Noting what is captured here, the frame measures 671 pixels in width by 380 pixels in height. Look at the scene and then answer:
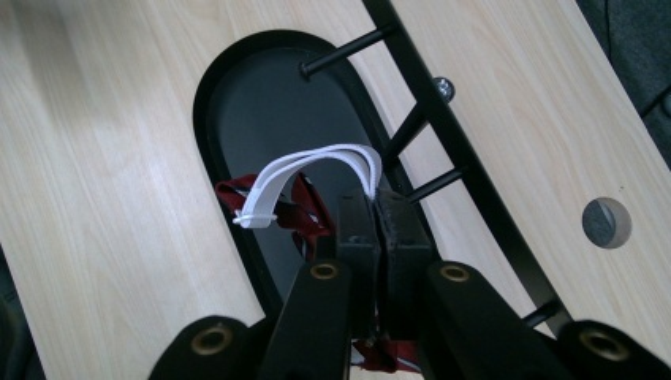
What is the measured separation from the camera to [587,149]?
13.17 inches

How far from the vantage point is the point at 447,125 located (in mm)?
136

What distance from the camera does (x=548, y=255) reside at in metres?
0.320

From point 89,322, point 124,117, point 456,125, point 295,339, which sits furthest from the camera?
point 124,117

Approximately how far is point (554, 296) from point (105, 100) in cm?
38.0

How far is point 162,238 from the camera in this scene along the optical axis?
1.016ft

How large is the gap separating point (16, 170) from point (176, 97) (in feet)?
0.516

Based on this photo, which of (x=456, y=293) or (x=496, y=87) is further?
(x=496, y=87)

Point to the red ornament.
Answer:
[306, 209]

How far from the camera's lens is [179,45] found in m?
0.334

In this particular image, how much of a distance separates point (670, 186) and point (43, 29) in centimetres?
62.8

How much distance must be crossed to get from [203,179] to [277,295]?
0.412ft

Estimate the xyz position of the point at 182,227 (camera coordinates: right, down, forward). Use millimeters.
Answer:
(-138, 34, 311)

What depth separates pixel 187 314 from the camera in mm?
302

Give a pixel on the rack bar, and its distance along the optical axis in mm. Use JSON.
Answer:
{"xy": [451, 135], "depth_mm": 136}

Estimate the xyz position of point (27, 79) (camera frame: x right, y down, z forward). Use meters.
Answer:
(-0.291, -0.104, 0.324)

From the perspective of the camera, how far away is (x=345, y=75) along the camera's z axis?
1.070 ft

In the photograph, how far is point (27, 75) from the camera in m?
0.325

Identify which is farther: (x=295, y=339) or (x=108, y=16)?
(x=108, y=16)
